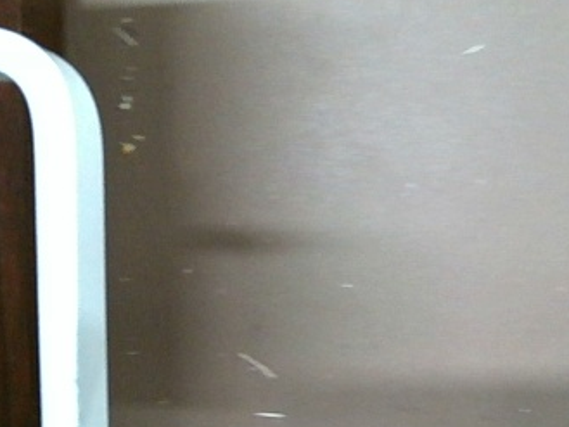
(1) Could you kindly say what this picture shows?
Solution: It shows a close view of a greyish-brown surface with light marks on it, and a curved white bar or edge along the left side.
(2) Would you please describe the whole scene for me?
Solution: A plain, greyish-brown surface fills most of the view, with pale scratches or flecks and a few soft dark smudges or shadows on it. A curved white bar or edge runs down the left side, with a strip of dark reddish-brown beside it.
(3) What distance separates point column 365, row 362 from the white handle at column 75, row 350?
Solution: 0.17 metres.
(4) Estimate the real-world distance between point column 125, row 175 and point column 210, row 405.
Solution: 0.10 metres.
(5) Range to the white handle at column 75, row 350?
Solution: 0.12 metres.
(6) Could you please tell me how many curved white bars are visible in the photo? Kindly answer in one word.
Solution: One
